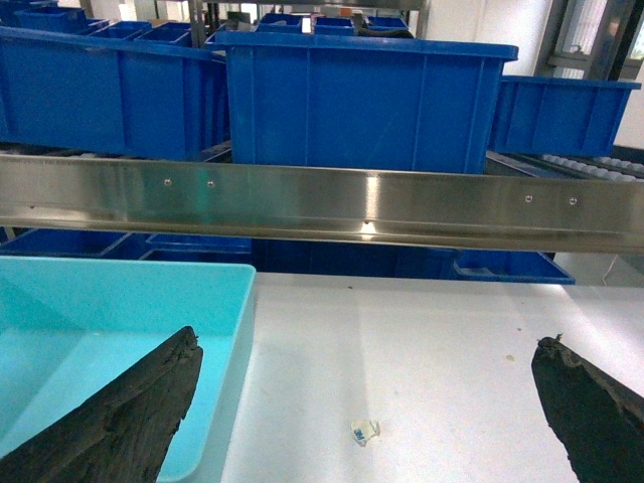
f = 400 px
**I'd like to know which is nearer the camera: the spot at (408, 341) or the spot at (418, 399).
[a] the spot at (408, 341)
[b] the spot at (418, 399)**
b

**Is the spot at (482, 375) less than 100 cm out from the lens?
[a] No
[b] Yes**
b

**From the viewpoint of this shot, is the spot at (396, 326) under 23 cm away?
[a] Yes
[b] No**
b

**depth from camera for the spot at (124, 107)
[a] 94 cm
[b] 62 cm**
b

